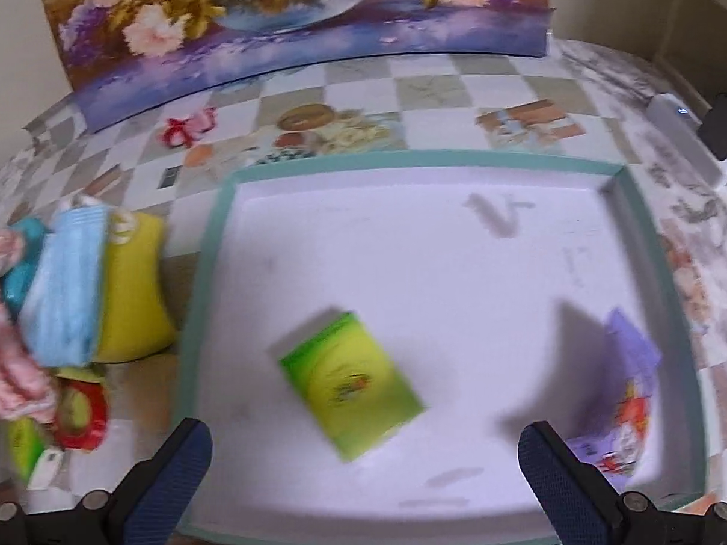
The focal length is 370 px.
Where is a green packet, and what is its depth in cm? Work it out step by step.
Location: (353, 390)
Edges: (314, 336), (387, 437)
Size in pixels = √((387 - 314)² + (437 - 336)²) = 125 px
Physical size ≈ 6.1 cm
Depth = focal length · physical size / size in pixels = 370 · 6.1 / 125 = 18.1 cm
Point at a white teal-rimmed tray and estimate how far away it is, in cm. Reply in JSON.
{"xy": [487, 270], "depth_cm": 21.6}
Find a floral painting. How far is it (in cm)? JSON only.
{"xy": [253, 9], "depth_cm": 27.9}
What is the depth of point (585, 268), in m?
0.209
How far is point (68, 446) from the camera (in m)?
0.188
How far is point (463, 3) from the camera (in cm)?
27.5
